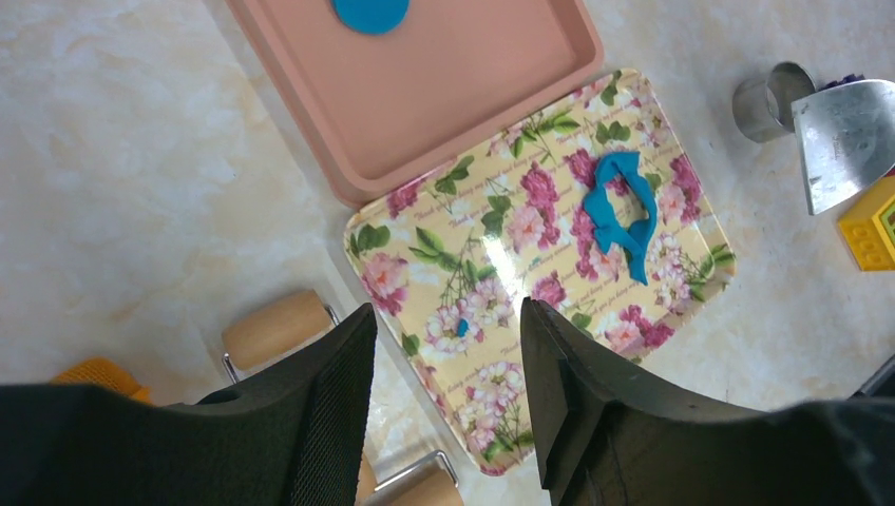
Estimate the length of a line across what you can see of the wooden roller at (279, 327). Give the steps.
True size ≈ 6.1 cm
Opposite edges: (228, 353), (324, 305)
Apparent size = √((324 - 228)² + (353 - 305)²) = 107 px
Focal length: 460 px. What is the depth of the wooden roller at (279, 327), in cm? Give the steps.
Distance = focal length × true size / apparent size = 460 × 6.1 / 107 = 26.2 cm
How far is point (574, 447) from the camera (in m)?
0.084
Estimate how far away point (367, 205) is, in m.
0.306
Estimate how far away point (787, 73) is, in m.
0.425
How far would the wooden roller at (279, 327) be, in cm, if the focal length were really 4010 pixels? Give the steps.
Distance = focal length × true size / apparent size = 4010 × 6.1 / 107 = 228.6 cm
